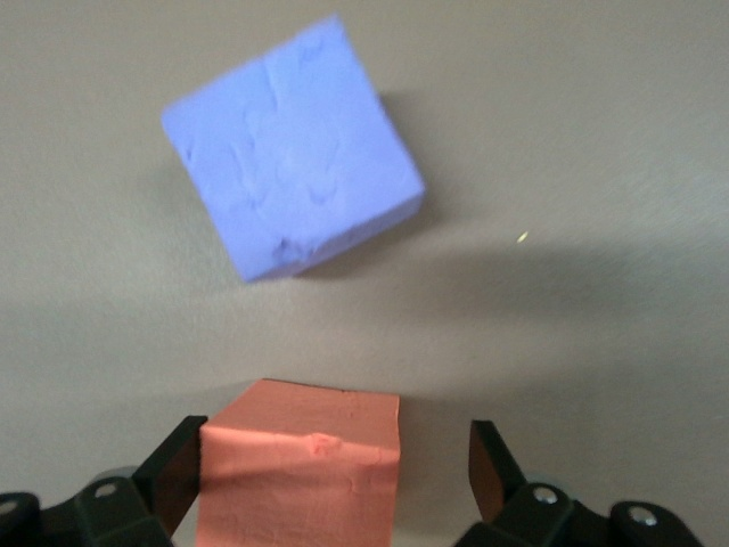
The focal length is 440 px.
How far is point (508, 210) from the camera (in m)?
0.18
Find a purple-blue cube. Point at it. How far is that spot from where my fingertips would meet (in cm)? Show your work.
Where the fingertips would meet: pixel (340, 445), depth ~ 16.4 cm
Purple-blue cube: pixel (292, 148), depth ~ 13.0 cm
Forward = object depth - fingertip depth = 13.0 - 16.4 = -3.4 cm
Right of the fingertips ~ -1.2 cm
Down from the fingertips ~ -10.0 cm
Straight-line distance = sqrt(forward**2 + right**2 + down**2) = sqrt((-3.4)**2 + (-1.2)**2 + (-10.0)**2) = 10.6 cm
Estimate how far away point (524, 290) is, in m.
0.18
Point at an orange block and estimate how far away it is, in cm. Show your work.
Position in the image: (302, 467)
Edge pixels: (201, 463), (399, 463)
Size in pixels = 399 - 201 = 198 px
Physical size ~ 6.0 cm
Distance = focal length * physical size / size in pixels = 440 * 6.0 / 198 = 13.3 cm
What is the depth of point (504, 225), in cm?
18.3
